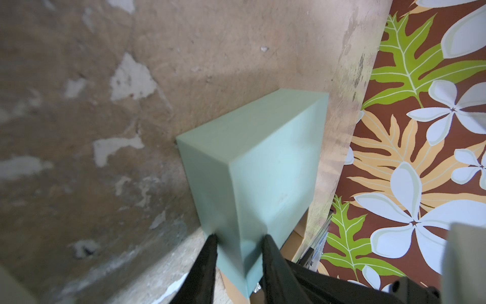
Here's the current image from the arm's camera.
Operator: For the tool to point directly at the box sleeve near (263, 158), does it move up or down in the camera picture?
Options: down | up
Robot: up
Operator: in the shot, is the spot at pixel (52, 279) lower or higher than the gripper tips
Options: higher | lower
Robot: lower
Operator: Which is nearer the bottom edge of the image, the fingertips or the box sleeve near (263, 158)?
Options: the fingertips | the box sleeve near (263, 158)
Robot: the fingertips
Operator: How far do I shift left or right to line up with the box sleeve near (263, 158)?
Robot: Right 0.009 m.
